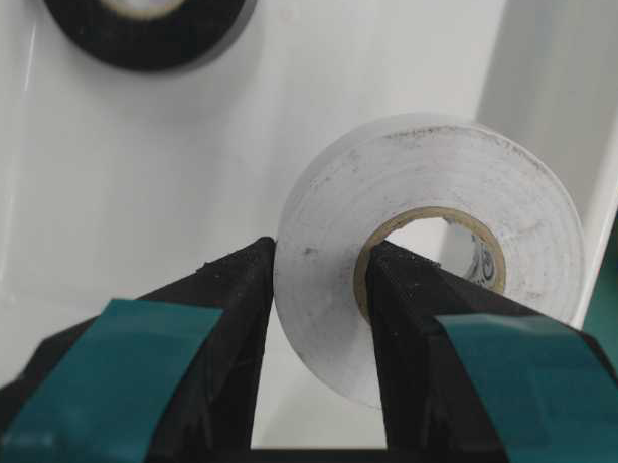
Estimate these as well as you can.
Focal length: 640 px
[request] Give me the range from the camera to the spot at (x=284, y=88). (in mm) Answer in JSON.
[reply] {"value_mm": 212}
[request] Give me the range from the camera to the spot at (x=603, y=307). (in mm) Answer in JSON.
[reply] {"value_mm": 222}
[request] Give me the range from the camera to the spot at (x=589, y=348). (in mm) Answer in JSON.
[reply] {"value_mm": 81}
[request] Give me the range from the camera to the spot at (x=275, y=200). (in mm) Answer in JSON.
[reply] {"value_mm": 218}
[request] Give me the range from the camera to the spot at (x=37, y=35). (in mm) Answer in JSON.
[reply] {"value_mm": 207}
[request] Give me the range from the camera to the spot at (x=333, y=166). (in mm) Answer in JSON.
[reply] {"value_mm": 146}
